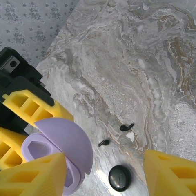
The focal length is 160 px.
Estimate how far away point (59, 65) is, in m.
0.588
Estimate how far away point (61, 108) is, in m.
0.135
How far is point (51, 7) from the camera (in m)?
0.639
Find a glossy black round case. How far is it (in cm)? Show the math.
Location: (119, 178)
Edges: (108, 178), (131, 178)
Size in the image = 131 - 108 = 23 px
Actual size ≈ 4.7 cm
Depth = focal length · actual size / size in the image = 160 · 4.7 / 23 = 32.7 cm
